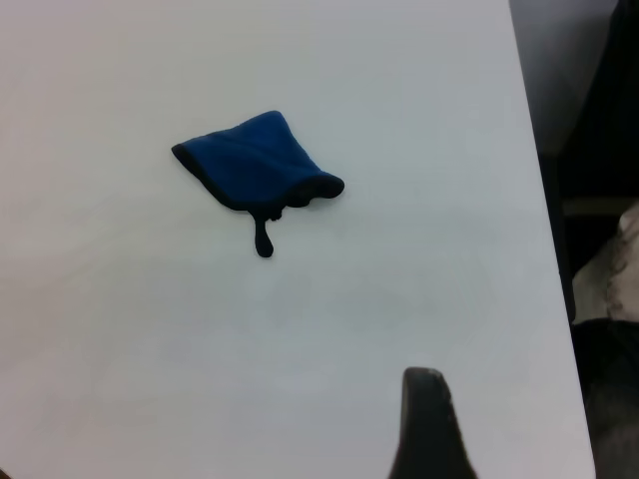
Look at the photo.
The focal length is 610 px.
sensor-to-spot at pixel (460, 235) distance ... 539 mm.
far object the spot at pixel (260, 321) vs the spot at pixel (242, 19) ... The spot at pixel (242, 19).
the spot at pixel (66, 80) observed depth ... 625 mm.
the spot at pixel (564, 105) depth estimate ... 1057 mm.
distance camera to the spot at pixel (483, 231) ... 541 mm.
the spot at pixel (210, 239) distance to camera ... 537 mm.
